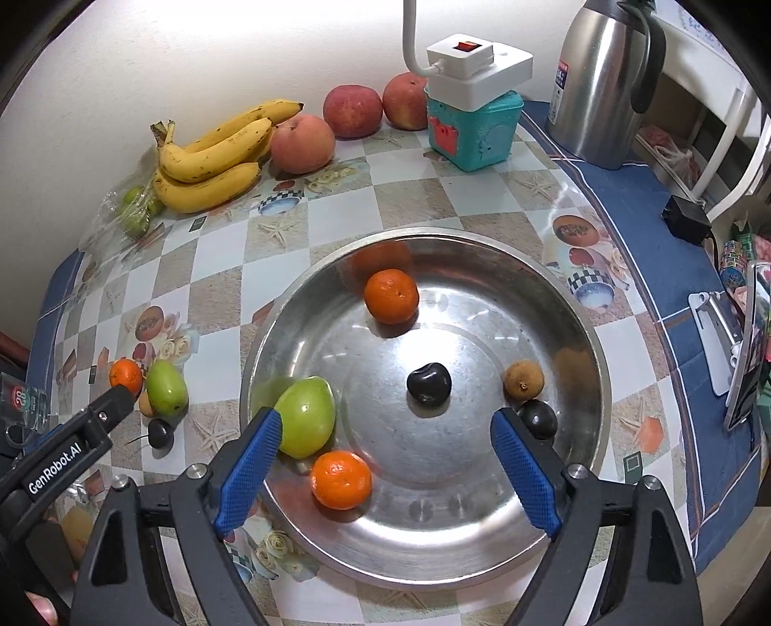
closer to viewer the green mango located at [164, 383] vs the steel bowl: the steel bowl
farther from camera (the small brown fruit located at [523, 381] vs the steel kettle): the steel kettle
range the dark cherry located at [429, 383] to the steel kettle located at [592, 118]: 37cm
